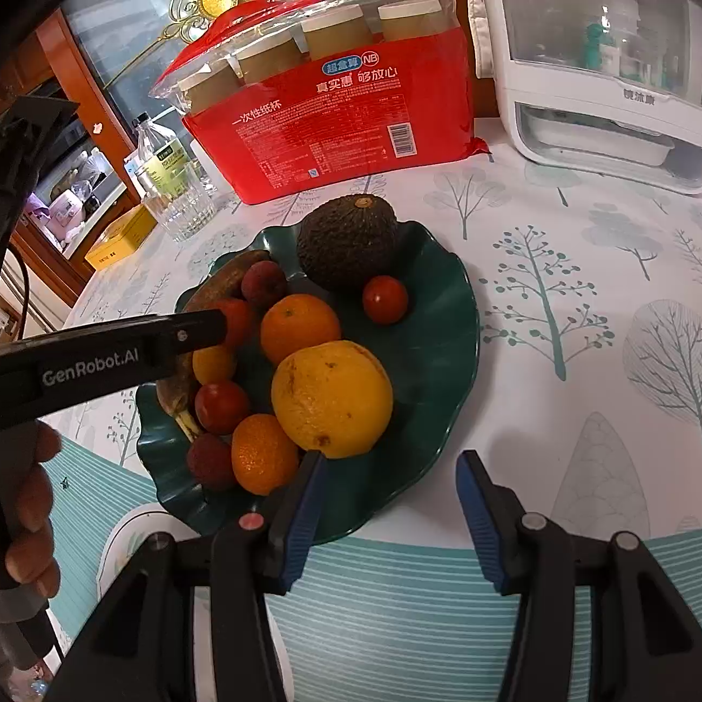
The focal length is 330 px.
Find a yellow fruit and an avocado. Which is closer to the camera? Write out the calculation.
Yellow fruit: pixel (331, 396), depth ~ 12.9 cm
Avocado: pixel (346, 242), depth ~ 16.8 cm
Comparison: 12.9 < 16.8
Closer to the camera: yellow fruit
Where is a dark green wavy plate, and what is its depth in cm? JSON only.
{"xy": [430, 354], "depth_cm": 17.2}
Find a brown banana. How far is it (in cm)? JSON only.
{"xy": [175, 391], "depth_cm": 18.4}
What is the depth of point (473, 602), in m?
0.121
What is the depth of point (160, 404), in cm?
19.5
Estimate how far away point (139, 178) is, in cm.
38.3
